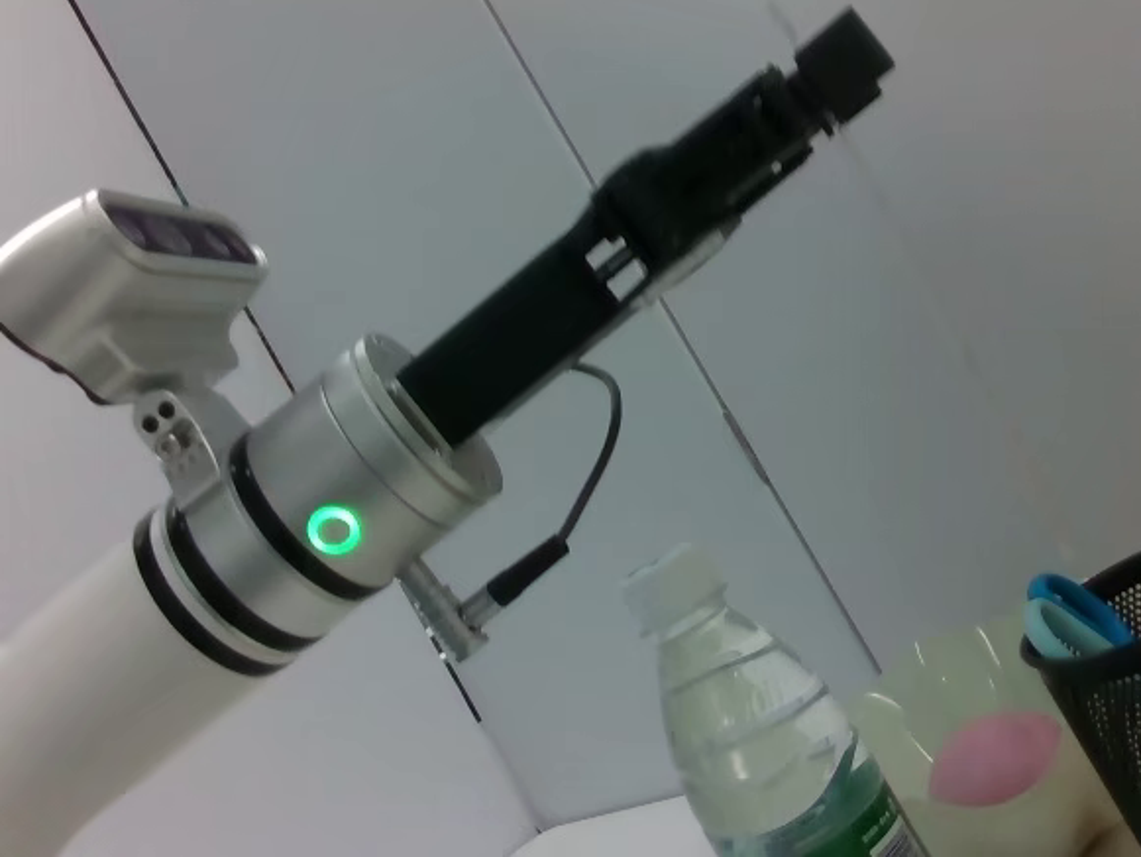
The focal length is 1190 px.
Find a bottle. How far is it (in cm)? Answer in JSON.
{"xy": [778, 777], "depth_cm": 37.2}
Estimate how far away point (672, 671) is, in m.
0.389
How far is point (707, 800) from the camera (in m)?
0.384
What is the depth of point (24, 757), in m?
0.324
